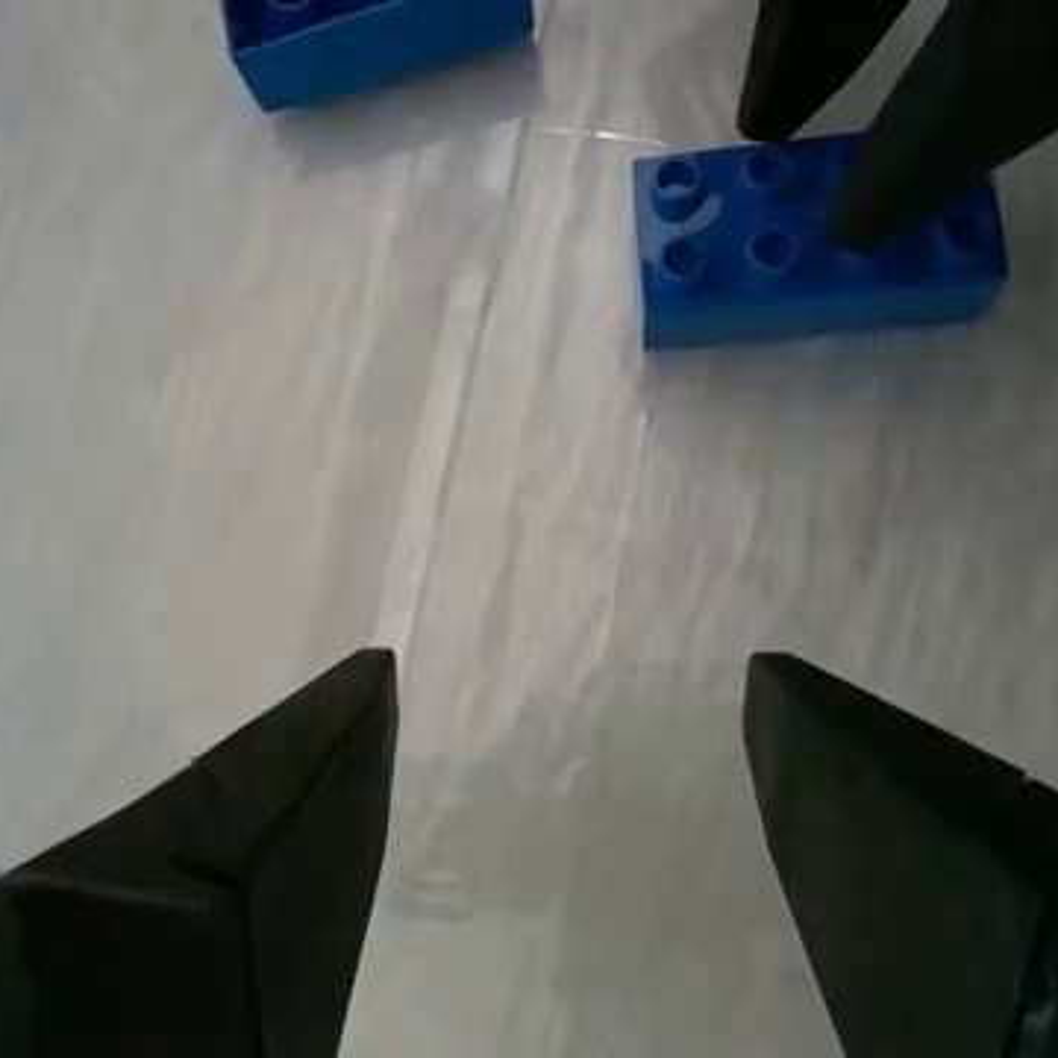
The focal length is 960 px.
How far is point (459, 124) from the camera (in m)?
0.216
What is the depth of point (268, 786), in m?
0.074
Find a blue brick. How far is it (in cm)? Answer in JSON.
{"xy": [747, 277], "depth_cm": 17.6}
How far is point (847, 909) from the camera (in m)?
0.082
